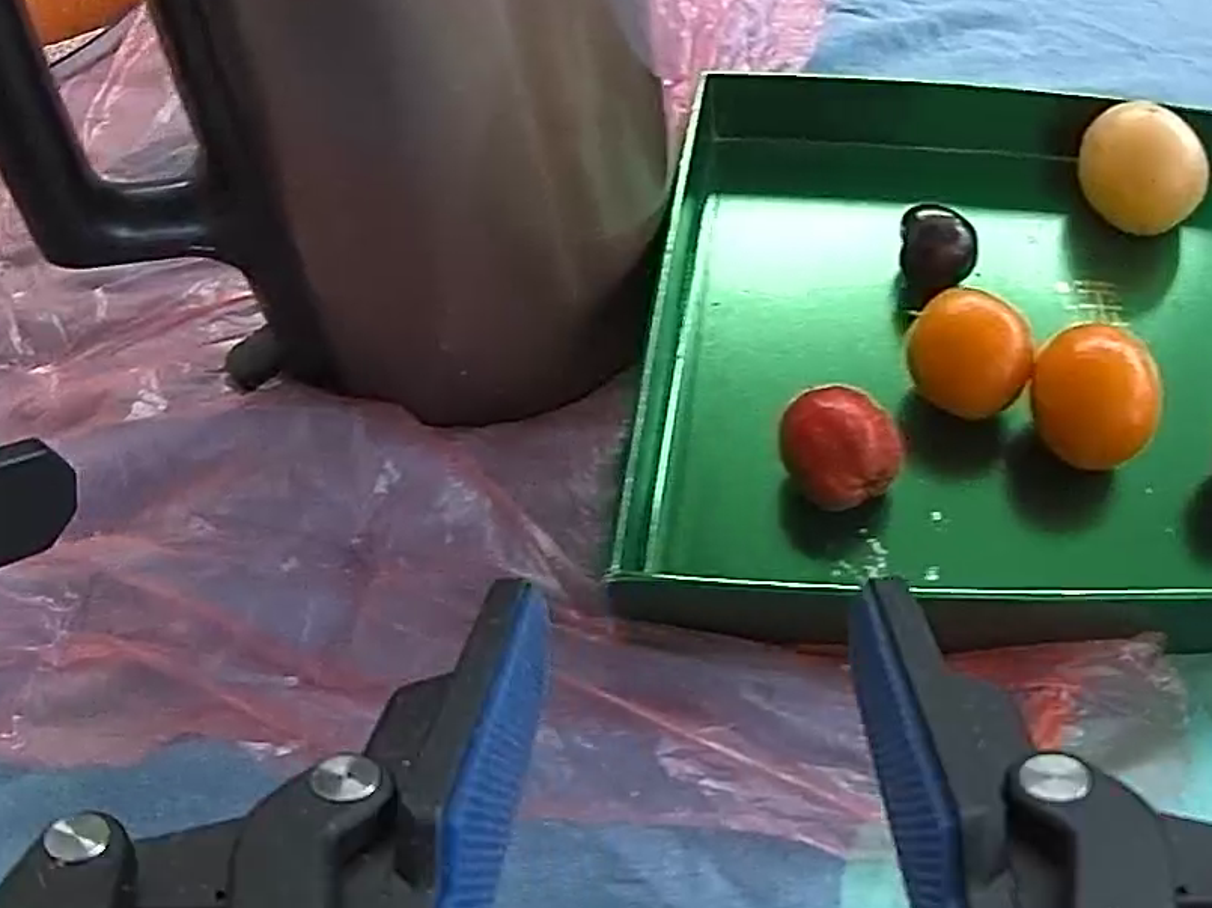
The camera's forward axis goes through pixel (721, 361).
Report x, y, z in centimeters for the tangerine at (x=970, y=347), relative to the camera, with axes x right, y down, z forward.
(7.8, -0.4, 25.5)
